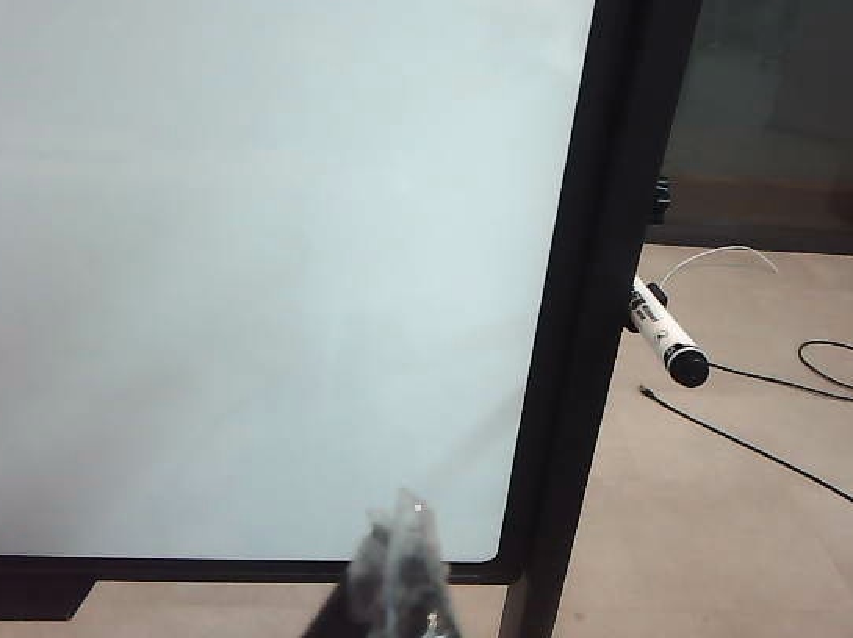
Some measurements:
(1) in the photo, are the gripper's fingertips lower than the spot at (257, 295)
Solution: Yes
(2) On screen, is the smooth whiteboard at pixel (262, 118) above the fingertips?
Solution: Yes
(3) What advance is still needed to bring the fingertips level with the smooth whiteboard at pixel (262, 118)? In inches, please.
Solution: Approx. 8 in
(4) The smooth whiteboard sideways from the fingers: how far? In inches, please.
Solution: Left: 3 in
